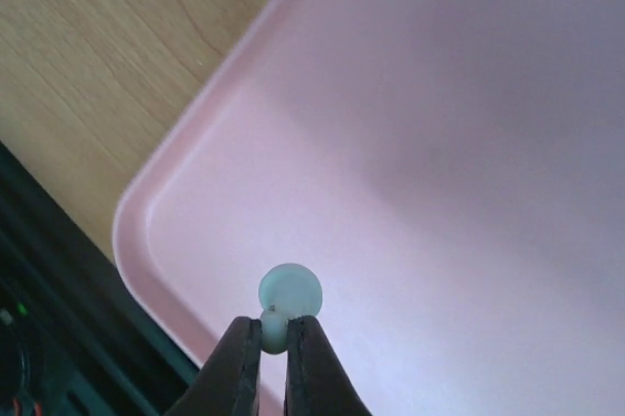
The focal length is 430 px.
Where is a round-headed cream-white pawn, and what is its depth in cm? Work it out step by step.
Position in the image: (289, 290)
Edges: (264, 308), (320, 308)
Size in the image = 320 - 264 = 56 px
Real size ≈ 1.3 cm
Distance = focal length * real size / size in the image = 430 * 1.3 / 56 = 10.0 cm
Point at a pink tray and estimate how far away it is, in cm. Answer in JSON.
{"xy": [408, 134], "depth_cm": 15.1}
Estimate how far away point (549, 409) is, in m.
0.150
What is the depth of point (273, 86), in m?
0.163
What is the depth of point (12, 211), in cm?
21.5
